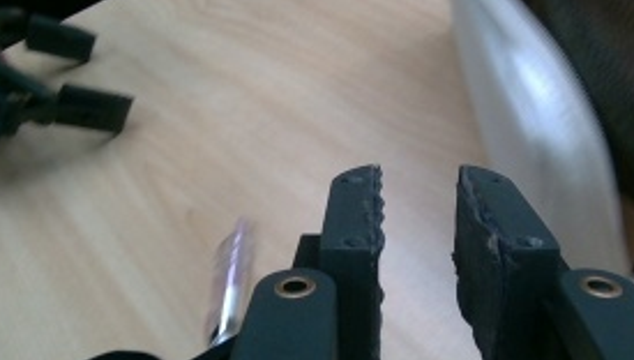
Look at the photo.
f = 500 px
The spot at pixel (289,56) appears at a camera distance of 338 millimeters.
The distance between the lens and the spot at pixel (579,17) is 212 millimeters.
Of the spot at pixel (494,351) and the spot at pixel (236,257), the one nearer the lens is the spot at pixel (494,351).
